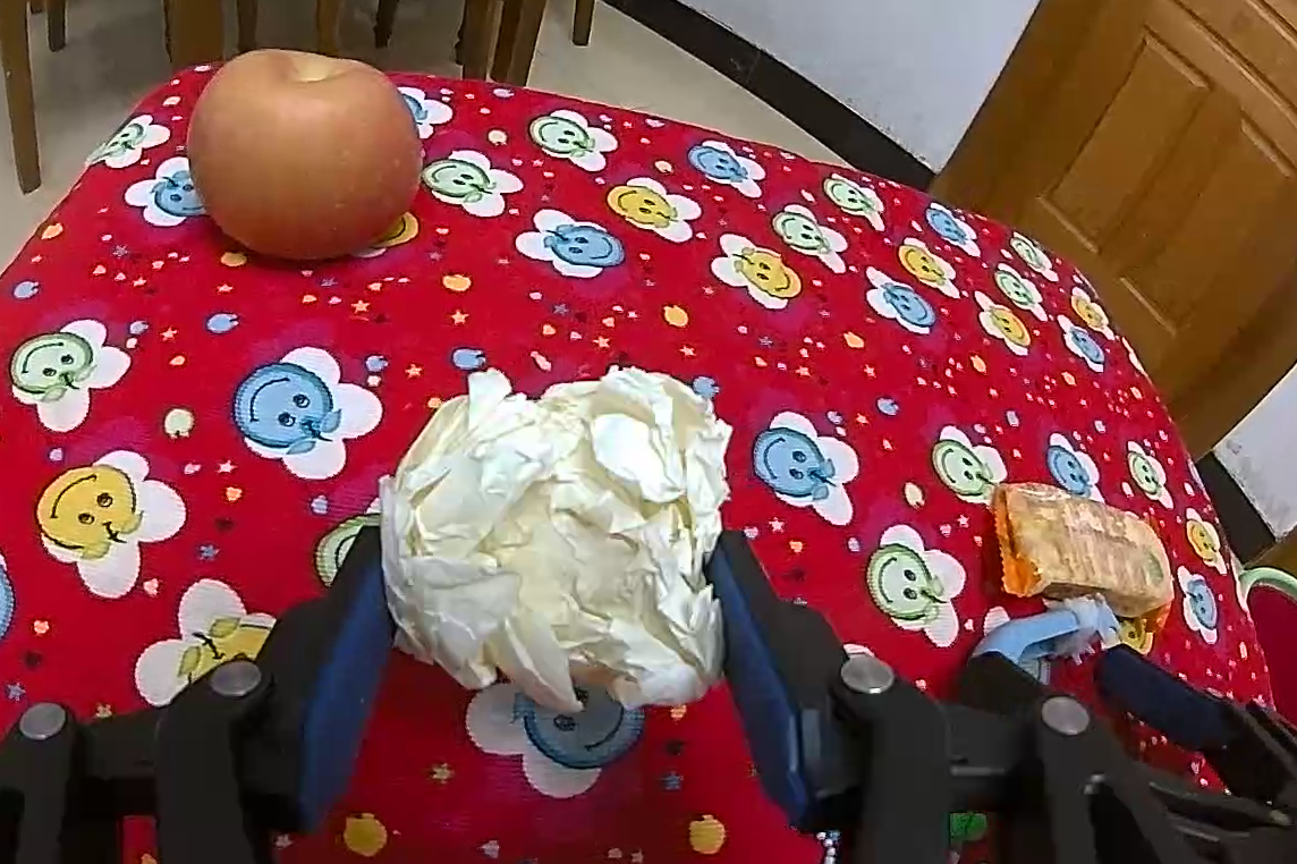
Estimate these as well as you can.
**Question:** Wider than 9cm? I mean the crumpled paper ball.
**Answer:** no

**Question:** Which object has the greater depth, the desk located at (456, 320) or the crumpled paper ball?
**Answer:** the desk

